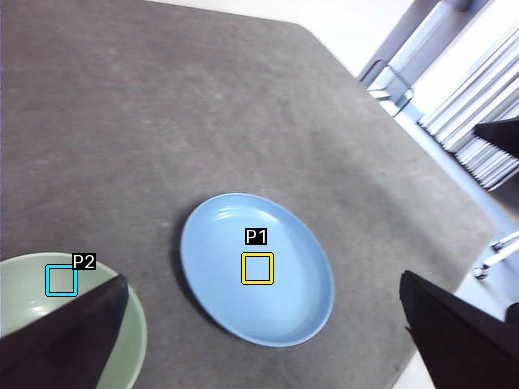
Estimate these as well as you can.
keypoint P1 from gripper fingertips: 33.5cm
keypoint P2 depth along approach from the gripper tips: 16.0cm
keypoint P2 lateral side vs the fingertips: left
